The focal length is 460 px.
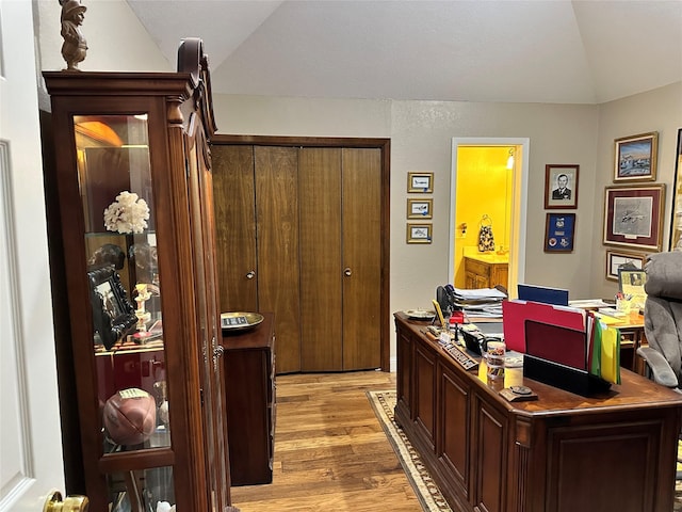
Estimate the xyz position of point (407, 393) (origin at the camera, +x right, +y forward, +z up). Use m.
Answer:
(0.44, 3.04, -0.91)

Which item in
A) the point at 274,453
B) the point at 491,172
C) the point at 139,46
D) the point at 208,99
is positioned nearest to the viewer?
the point at 208,99

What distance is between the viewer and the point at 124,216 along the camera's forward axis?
3.92 ft

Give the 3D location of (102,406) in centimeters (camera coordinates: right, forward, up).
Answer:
(-63, 121, -40)

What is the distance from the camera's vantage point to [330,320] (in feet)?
14.0

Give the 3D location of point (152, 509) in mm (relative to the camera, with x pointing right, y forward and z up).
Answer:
(-553, 1351, -744)

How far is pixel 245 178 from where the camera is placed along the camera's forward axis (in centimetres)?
399

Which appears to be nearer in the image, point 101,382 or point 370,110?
point 101,382

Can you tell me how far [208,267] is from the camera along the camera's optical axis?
5.57 ft

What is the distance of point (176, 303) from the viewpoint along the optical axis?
1.19 meters

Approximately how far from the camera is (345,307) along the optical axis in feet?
14.0

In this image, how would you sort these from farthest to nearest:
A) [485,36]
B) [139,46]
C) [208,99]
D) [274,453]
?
1. [485,36]
2. [274,453]
3. [139,46]
4. [208,99]

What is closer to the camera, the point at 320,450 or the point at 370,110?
the point at 320,450

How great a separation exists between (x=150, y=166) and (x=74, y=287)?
0.35 m

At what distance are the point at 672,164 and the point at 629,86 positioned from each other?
0.79 meters

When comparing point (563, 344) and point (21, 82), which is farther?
point (563, 344)

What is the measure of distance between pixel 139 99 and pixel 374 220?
10.4 feet

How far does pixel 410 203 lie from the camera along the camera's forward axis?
4.15 m

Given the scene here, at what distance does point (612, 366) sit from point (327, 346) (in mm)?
2871

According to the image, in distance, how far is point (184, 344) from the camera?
3.95 feet

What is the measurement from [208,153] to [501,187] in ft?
16.8

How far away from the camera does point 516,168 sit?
4301 mm

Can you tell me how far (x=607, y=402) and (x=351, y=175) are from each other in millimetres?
2873
